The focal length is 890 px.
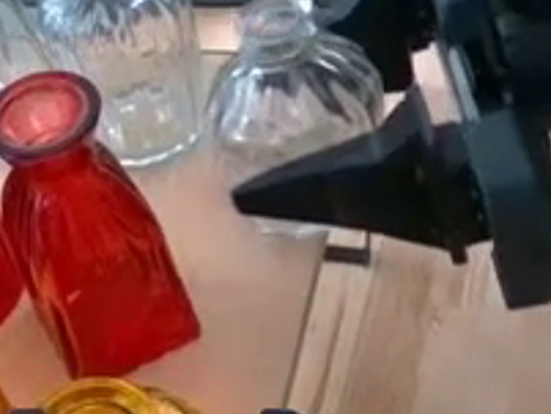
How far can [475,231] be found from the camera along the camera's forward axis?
303 mm

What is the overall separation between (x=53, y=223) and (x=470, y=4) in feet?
0.479

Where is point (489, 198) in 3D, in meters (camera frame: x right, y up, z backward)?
(0.057, 0.001, -0.263)

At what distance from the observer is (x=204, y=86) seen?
0.420 m

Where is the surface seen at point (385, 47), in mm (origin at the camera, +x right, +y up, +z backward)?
(40, 62, -375)

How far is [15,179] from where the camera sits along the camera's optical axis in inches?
10.72

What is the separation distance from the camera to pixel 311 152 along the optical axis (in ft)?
1.093

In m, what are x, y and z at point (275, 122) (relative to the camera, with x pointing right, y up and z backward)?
(-0.002, 0.030, -0.331)

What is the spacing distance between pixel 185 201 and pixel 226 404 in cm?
9.9

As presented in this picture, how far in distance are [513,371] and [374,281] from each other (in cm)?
8.9

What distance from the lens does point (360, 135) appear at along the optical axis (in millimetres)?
315

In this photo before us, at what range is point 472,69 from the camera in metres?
0.298

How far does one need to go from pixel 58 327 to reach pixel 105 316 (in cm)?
1.7

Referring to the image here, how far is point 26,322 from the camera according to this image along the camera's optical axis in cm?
34.1

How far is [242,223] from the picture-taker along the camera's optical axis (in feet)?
1.209

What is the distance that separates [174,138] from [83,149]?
12.3cm

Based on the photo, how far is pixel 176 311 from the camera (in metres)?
0.322
